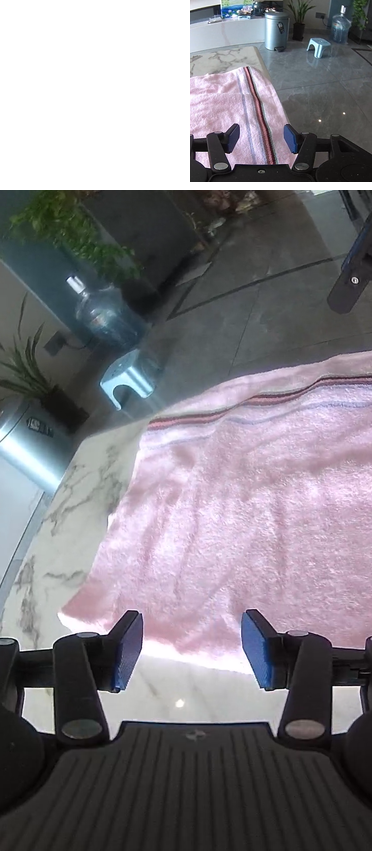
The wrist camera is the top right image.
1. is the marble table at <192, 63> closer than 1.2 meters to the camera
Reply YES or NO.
YES.
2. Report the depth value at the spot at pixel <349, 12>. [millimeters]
1724 millimeters.
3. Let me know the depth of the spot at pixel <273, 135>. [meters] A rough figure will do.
0.32 meters.
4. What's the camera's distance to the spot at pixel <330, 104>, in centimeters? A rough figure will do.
96 centimeters.
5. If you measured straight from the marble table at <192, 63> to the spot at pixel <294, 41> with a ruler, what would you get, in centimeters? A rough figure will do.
136 centimeters.
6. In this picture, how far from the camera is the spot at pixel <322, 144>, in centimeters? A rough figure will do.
9 centimeters.
